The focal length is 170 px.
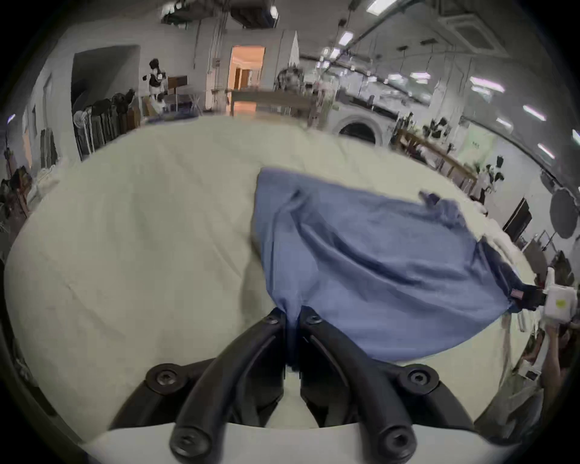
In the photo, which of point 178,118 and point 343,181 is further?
point 178,118

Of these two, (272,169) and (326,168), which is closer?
(272,169)

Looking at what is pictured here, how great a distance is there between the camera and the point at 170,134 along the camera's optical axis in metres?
0.442

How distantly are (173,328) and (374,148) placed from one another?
0.998 m

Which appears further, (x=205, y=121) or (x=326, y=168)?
(x=205, y=121)

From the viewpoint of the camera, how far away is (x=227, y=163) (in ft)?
1.088

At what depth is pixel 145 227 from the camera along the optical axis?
0.610ft

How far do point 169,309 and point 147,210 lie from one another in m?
0.166

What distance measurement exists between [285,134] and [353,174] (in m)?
0.326

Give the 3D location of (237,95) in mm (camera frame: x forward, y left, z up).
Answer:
(1116, 452, 1173)

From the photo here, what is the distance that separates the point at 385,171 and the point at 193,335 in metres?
0.644

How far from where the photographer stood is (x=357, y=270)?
0.169m

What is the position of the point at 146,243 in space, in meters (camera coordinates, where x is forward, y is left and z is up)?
(0.173, 0.186, -0.014)

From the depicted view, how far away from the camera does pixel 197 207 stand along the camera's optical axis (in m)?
0.229

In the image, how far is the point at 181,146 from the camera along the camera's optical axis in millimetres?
370

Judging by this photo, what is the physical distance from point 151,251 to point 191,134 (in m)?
0.484

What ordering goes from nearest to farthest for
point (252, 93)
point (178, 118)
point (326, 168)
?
point (326, 168) < point (178, 118) < point (252, 93)

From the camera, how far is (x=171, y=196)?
0.235 m

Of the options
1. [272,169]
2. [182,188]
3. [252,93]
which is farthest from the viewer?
[252,93]

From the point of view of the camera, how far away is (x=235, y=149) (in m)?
0.396

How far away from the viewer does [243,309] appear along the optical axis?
0.154 m

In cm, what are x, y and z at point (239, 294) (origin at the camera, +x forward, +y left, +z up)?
(16.3, 5.1, -6.3)

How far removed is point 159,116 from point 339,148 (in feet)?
2.959
